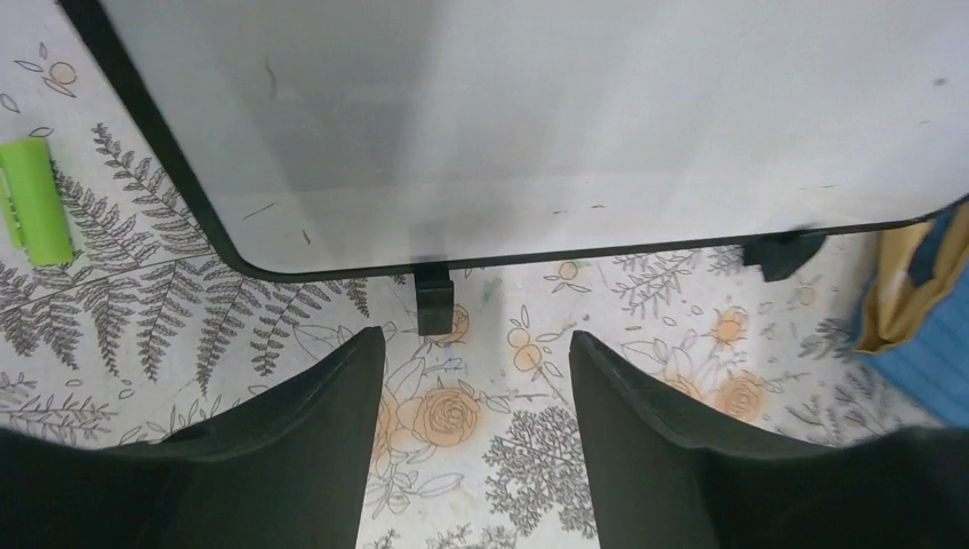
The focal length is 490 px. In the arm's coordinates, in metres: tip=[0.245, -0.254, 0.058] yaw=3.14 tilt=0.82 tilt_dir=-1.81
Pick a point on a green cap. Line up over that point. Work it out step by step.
Green cap: at (34, 220)
Where the gripper would land: (457, 322)
Offset right in the image ≈ -0.140 m
Offset up in the image ≈ 0.037 m
Image right, in the arm's axes = (cos(yaw), sin(yaw)) = (cos(3.14), sin(3.14)) = (-1.000, 0.002)
Image up, in the arm's axes = (-sin(yaw), cos(yaw)) = (-0.002, -1.000)
Move = offset right × image right + offset up × image up = -0.140 × (-1.000, 0.002) + 0.037 × (-0.002, -1.000) = (0.140, -0.037) m
New position = tip + move = (0.245, -0.254) + (0.140, -0.037) = (0.385, -0.291) m
Distance to move = √(0.140² + (-0.037)²) = 0.145 m
Lined up to begin with (within 0.02 m)? 0.145 ≥ 0.02, so no
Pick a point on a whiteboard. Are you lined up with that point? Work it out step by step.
Whiteboard: at (405, 130)
Where the gripper would land: (457, 322)
Offset right in the image ≈ -0.023 m
Offset up in the image ≈ 0.057 m
Image right, in the arm's axes = (cos(yaw), sin(yaw)) = (cos(3.14), sin(3.14)) = (-1.000, 0.002)
Image up, in the arm's axes = (-sin(yaw), cos(yaw)) = (-0.002, -1.000)
Move = offset right × image right + offset up × image up = -0.023 × (-1.000, 0.002) + 0.057 × (-0.002, -1.000) = (0.023, -0.057) m
New position = tip + move = (0.245, -0.254) + (0.023, -0.057) = (0.268, -0.311) m
Distance to move = √(0.023² + (-0.057)²) = 0.061 m
Lined up (within 0.02 m)? 0.061 ≥ 0.02, so no
